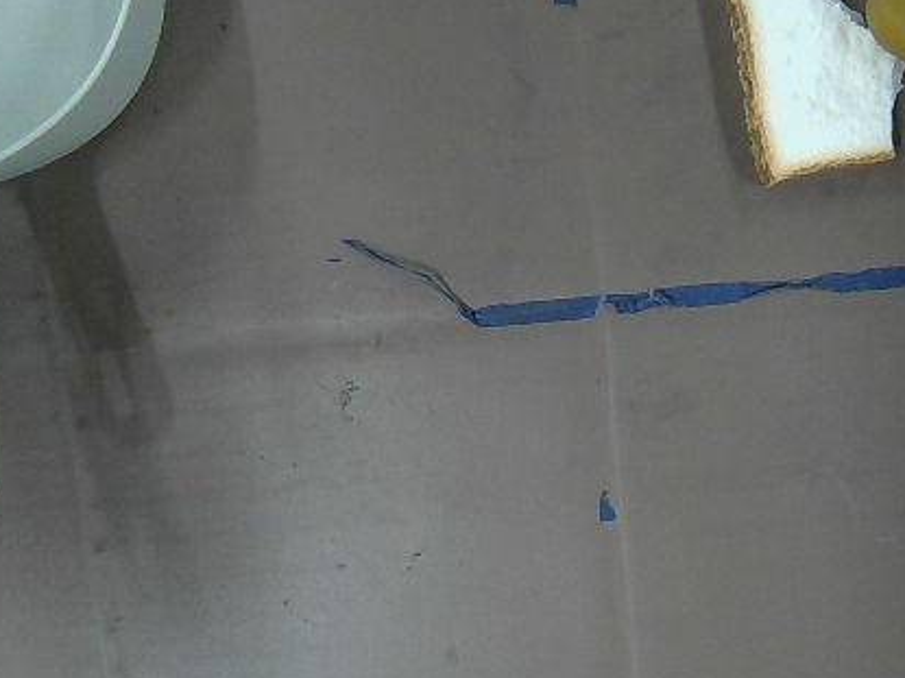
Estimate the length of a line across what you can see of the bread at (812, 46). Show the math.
Real size ≈ 5.8 cm
Opposite edges: (738, 59), (872, 37)
Size in pixels = √((872 − 738)² + (59 − 37)²) = 136 px
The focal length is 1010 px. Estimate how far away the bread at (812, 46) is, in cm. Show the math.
Depth = focal length × real size / size in pixels = 1010 × 5.8 / 136 = 43.1 cm
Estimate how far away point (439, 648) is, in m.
0.489
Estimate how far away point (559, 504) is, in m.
0.481
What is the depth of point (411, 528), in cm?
48.2
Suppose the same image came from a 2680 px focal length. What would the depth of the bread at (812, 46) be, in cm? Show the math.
Depth = focal length × real size / size in pixels = 2680 × 5.8 / 136 = 114.3 cm
